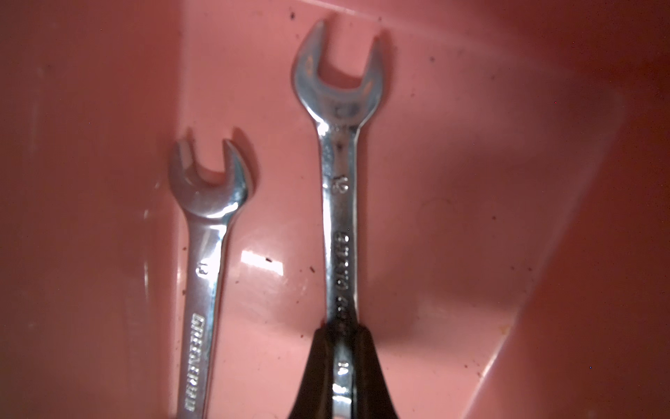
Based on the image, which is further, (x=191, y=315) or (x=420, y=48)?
(x=191, y=315)

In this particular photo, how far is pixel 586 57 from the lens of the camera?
0.061 m

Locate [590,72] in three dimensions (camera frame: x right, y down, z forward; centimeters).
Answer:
(6.9, -3.4, 6.3)

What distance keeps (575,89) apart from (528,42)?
1.9 centimetres

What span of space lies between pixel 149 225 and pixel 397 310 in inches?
3.64

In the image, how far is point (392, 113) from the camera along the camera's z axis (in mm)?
69

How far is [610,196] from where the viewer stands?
6.8 centimetres

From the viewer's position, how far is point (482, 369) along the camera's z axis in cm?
9.4

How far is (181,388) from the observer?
0.103m

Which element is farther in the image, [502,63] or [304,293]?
[304,293]

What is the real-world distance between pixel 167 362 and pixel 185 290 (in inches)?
1.37

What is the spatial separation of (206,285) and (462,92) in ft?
0.339

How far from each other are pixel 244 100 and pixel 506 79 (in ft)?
0.246

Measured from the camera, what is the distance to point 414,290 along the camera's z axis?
0.278 feet

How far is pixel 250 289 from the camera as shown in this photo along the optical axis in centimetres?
8.8

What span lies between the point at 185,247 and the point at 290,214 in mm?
42

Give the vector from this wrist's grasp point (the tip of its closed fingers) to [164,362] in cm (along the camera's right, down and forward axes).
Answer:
(-7.2, 0.9, 0.3)

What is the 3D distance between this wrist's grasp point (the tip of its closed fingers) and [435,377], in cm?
4.3

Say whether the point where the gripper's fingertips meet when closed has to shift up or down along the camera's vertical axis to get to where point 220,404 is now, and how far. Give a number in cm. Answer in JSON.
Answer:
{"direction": "down", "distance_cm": 3.2}

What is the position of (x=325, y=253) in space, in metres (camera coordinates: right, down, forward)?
(-0.003, 0.014, 0.081)

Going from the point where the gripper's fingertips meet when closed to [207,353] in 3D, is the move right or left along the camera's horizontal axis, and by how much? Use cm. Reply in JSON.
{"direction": "left", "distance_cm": 5.3}

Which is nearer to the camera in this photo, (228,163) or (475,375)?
(228,163)

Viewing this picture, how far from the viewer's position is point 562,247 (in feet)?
0.253

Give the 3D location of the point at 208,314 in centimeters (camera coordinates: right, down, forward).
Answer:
(-4.9, 3.8, 9.0)

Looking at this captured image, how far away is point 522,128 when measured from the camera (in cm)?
6.9
